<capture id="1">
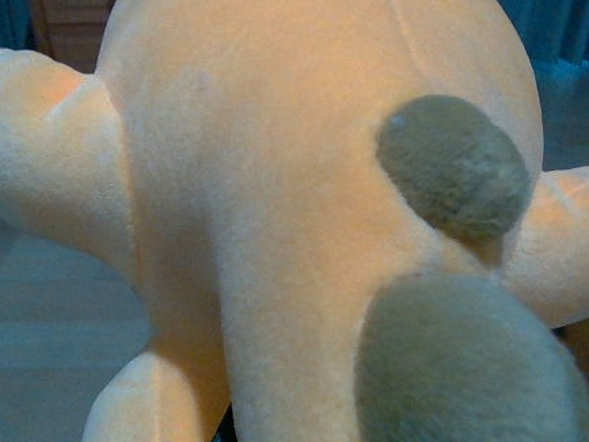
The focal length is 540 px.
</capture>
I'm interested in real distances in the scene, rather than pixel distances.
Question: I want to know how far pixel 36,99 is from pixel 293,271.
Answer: 7.4 cm

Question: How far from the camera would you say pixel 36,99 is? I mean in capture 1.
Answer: 10.6 cm

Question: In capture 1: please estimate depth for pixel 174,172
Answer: 9.2 cm

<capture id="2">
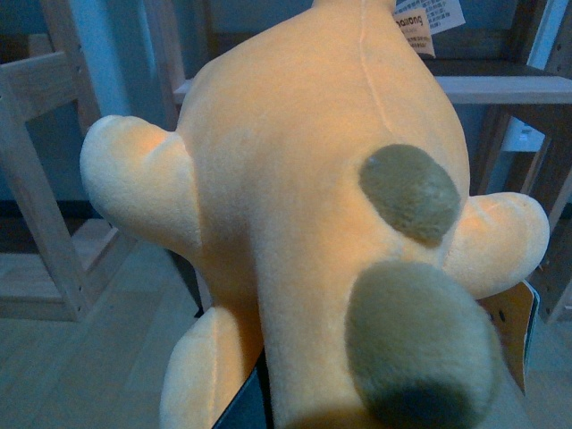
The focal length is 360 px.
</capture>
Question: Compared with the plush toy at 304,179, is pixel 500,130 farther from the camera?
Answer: Yes

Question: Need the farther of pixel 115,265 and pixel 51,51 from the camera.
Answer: Pixel 115,265

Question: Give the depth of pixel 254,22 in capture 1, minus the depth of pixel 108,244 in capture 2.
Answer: -84.0 cm

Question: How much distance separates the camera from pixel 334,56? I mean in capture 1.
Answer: 7.9 cm

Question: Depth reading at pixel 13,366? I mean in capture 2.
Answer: 70.2 cm

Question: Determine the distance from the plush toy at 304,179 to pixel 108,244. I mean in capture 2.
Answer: 98.2 cm

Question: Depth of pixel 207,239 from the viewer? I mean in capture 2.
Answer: 10.4 cm

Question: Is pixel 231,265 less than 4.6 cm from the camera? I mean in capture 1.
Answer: No

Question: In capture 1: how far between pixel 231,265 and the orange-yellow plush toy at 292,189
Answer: 1.4 cm

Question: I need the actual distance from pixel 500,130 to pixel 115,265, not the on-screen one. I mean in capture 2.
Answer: 104.0 cm

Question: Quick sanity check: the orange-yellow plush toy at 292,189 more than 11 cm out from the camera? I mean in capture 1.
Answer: No

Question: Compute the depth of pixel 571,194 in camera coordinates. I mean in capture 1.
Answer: 12.7 cm

